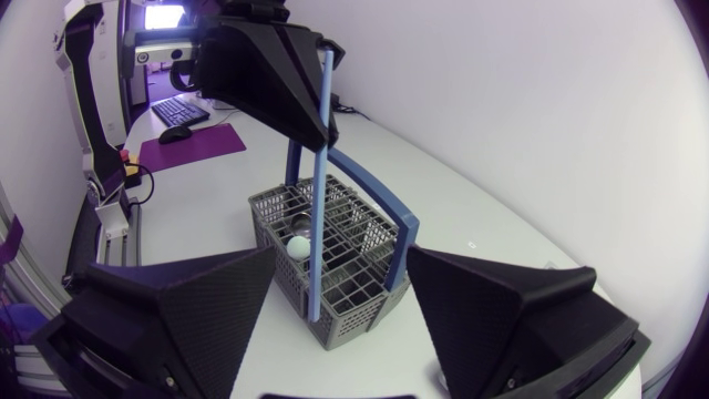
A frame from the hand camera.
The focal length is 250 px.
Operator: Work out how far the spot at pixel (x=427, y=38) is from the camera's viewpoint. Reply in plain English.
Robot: About 0.723 m.
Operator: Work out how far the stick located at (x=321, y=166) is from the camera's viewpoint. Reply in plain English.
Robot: About 0.118 m.
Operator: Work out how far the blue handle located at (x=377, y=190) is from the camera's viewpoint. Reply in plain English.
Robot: About 0.230 m.
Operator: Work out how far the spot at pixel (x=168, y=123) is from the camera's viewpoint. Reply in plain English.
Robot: About 0.789 m.
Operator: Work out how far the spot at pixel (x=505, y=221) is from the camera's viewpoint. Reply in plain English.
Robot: About 0.584 m.
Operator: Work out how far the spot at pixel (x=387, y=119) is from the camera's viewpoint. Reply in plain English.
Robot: About 0.991 m.
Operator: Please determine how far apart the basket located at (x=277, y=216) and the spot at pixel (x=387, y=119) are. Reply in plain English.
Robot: They're about 0.775 m apart.
